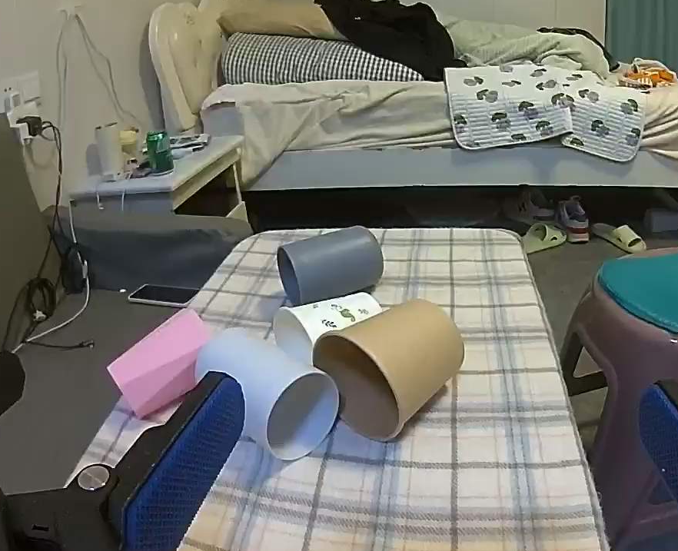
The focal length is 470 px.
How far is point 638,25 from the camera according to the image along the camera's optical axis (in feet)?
7.468

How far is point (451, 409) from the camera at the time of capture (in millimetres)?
359

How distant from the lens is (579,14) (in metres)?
2.345

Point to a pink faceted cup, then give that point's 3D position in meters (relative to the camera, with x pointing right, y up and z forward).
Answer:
(159,361), at (-0.153, -0.072, 0.376)

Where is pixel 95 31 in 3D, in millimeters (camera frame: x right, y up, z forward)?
(-809, 722, 1205)

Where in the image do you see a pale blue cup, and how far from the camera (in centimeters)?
[270,393], 30.5 centimeters

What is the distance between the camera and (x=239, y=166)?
1.594 meters

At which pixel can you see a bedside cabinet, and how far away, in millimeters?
(159, 182), 1150 millimeters

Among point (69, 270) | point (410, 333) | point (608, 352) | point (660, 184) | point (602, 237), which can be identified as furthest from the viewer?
point (602, 237)

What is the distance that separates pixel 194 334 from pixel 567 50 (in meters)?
1.783

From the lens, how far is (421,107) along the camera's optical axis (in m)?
1.466

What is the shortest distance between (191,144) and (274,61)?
1.701 ft

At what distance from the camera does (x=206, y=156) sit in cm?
133.7

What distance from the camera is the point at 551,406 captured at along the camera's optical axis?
33.7 cm

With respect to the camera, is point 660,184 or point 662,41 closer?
point 660,184

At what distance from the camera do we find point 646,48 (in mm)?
2333

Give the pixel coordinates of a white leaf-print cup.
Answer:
(325, 320)

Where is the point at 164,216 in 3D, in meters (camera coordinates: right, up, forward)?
(-0.397, 0.124, 1.009)

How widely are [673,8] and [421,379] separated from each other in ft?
10.768

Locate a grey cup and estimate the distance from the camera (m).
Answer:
[330,263], 0.489 m

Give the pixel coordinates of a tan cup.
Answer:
(390, 366)

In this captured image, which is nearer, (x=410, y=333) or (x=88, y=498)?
(x=88, y=498)

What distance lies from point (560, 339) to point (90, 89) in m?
1.554
